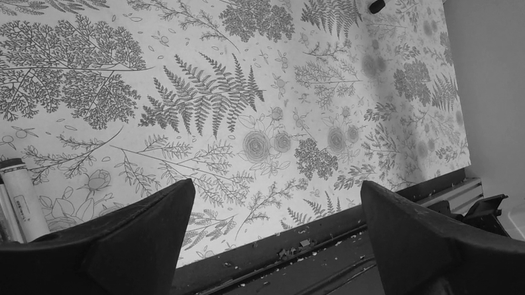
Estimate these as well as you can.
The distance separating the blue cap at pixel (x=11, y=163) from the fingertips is 214 millimeters.
